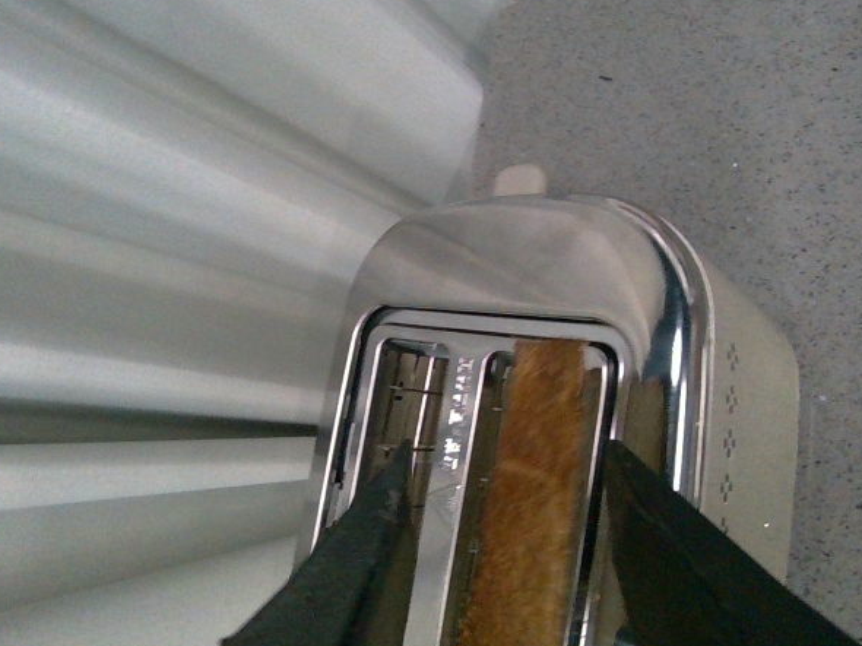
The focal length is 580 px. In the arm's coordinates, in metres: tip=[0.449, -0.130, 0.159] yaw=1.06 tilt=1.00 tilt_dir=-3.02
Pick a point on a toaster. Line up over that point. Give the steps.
Toaster: at (693, 376)
Where the gripper would land: (682, 456)
Offset right in the image ~ 0.005 m
Offset up in the image ~ 0.022 m
Image right, in the arm's axes = (cos(yaw), sin(yaw)) = (cos(1.06), sin(1.06)) = (0.489, 0.872)
Image up, in the arm's axes = (-sin(yaw), cos(yaw)) = (-0.872, 0.489)
Move = offset right * image right + offset up * image up = 0.005 * (0.489, 0.872) + 0.022 * (-0.872, 0.489) = (-0.017, 0.015) m
Goal = tip + move = (0.449, -0.130) + (-0.017, 0.015) = (0.432, -0.115) m
Distance to move = sqrt((-0.017)**2 + 0.015**2) = 0.023 m
Lined up before moving (within 0.02 m)? 0.023 >= 0.02, so no
